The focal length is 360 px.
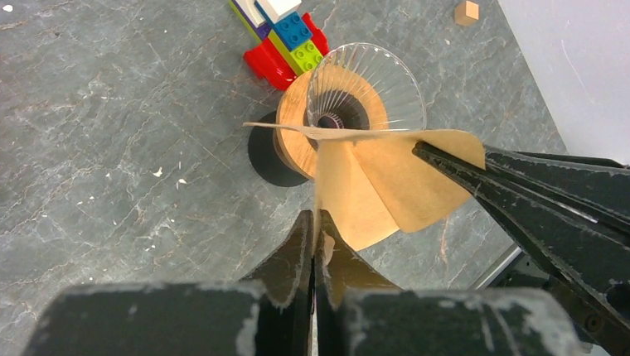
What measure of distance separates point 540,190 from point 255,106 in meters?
0.352

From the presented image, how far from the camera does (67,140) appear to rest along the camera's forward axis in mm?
346

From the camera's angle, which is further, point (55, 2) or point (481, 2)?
point (481, 2)

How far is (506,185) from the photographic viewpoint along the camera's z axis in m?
0.115

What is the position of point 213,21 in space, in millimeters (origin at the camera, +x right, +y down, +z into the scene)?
(-117, -181, 409)

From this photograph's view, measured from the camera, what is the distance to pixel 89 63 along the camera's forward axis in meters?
0.358

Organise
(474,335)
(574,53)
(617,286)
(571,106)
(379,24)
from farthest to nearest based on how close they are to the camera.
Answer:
(571,106), (574,53), (379,24), (617,286), (474,335)

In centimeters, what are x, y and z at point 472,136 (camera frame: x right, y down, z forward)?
(5.3, -1.4, 12.1)

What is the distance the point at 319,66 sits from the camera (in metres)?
0.237

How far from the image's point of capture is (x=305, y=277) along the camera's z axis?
84mm

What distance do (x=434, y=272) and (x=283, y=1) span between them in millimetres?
395

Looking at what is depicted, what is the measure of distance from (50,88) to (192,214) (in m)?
0.181

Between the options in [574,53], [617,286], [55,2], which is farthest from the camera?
[574,53]

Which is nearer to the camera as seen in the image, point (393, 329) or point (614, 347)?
point (393, 329)

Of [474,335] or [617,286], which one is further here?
[617,286]

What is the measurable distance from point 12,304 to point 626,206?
433mm

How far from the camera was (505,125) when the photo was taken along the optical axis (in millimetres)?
577

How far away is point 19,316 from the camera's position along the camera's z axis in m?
0.322

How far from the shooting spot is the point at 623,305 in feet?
0.296

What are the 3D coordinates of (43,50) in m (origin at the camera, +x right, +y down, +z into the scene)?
(-0.262, -0.124, 0.344)

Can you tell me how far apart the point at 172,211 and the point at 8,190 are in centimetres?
14.1

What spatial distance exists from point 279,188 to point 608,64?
1.817 feet

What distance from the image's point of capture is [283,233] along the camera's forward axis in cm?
42.1
